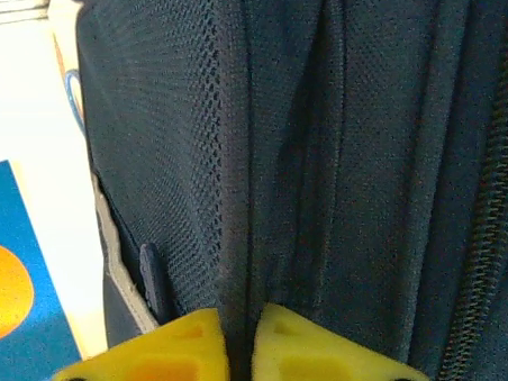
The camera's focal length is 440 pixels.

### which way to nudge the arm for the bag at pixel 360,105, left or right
right

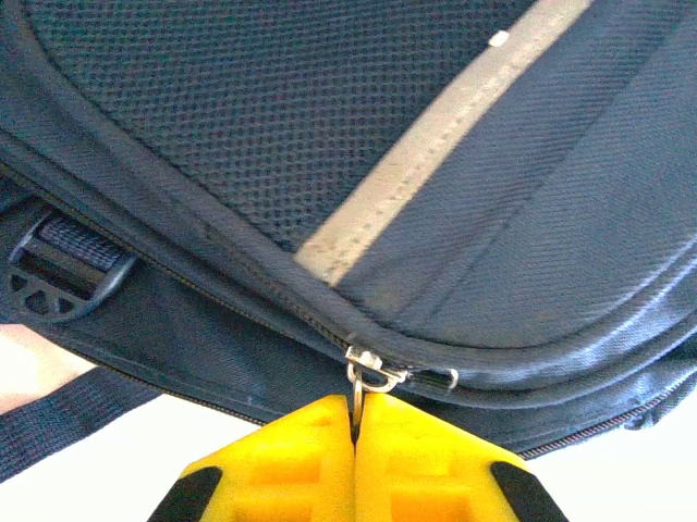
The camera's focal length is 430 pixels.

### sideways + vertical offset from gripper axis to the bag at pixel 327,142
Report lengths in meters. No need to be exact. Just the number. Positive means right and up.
[-0.01, 0.05]

